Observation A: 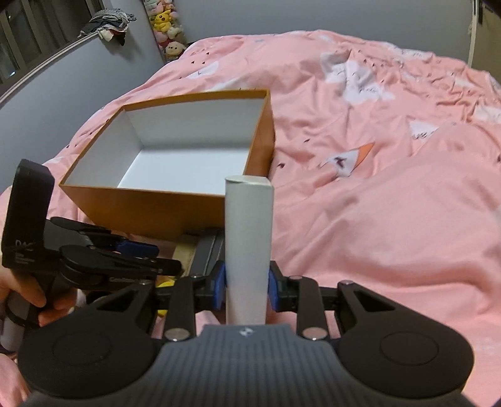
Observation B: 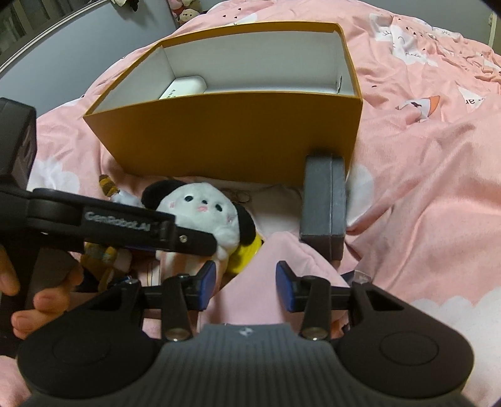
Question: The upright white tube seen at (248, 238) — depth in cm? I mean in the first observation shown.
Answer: It's roughly 11.7 centimeters from the lens.

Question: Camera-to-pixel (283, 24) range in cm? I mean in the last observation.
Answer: Approximately 23.0 centimeters.

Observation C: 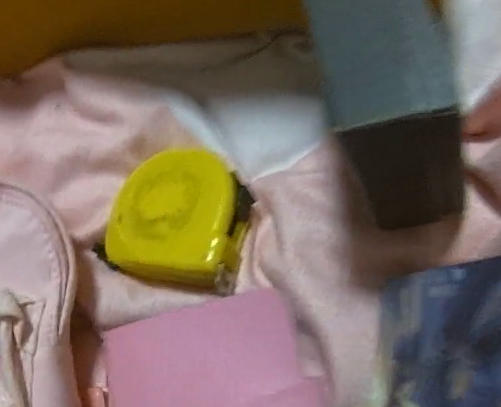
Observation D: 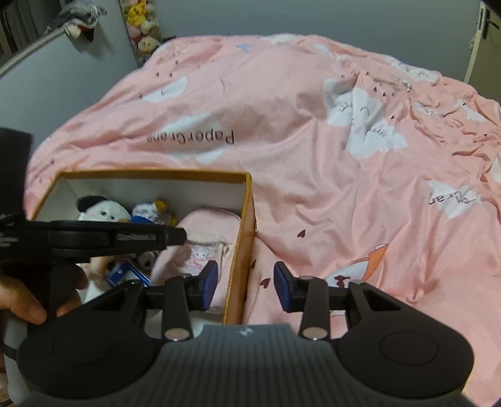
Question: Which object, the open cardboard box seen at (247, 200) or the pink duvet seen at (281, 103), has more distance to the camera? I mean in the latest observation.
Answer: The pink duvet.

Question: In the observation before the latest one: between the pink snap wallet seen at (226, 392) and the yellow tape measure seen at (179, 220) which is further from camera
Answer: The yellow tape measure is further.

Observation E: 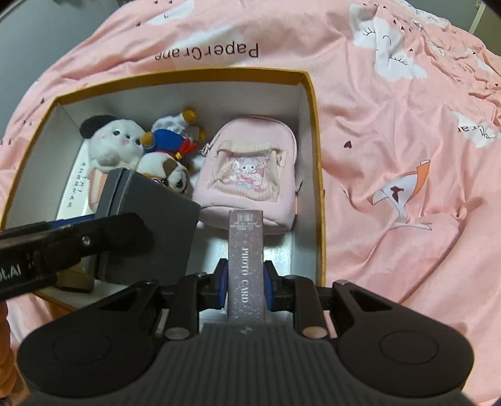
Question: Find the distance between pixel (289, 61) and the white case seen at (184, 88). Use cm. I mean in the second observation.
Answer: Straight line: 16.4 centimeters.

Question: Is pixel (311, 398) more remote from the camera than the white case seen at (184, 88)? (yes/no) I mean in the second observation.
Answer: No

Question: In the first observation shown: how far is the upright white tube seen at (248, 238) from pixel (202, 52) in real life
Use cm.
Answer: ~85.4 centimeters

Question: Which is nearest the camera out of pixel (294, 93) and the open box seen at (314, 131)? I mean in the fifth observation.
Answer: The open box seen at (314, 131) is closer.

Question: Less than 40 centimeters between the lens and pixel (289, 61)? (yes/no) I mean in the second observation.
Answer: Yes

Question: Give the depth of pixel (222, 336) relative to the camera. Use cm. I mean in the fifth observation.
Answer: 5.3 centimeters.

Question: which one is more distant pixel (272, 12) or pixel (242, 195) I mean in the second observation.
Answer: That would be pixel (272, 12).

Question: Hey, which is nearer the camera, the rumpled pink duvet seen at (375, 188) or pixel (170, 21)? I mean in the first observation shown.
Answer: It's the rumpled pink duvet seen at (375, 188).

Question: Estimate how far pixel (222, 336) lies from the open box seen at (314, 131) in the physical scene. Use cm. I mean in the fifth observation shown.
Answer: About 14.7 centimeters, straight-line.

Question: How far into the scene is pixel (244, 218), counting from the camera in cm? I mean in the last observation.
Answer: It's 14.5 centimeters away.

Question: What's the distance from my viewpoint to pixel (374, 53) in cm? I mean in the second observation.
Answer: The camera is 30.4 centimeters from pixel (374, 53).

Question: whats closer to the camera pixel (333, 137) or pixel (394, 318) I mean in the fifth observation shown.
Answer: Should be pixel (394, 318).

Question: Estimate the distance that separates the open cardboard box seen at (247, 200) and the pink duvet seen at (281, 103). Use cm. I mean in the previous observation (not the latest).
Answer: I'd say 21.4 centimeters.

